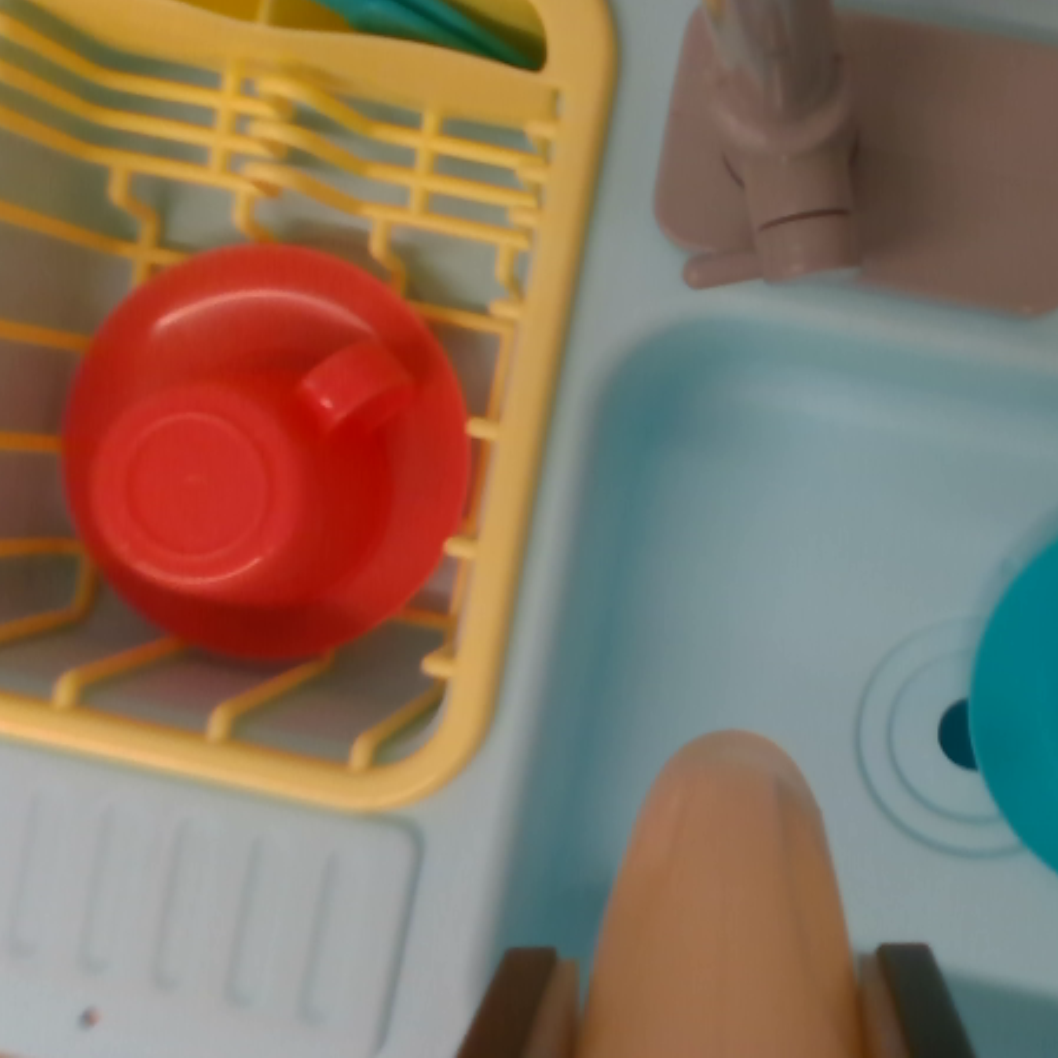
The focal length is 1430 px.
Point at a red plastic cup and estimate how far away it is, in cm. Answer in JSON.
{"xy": [265, 399], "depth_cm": 31.7}
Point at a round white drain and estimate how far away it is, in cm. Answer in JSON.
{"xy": [929, 788], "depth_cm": 35.7}
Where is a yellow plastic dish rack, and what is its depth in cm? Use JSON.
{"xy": [154, 74], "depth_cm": 34.1}
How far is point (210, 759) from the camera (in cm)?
30.1
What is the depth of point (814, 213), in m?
0.24
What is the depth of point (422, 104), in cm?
33.0
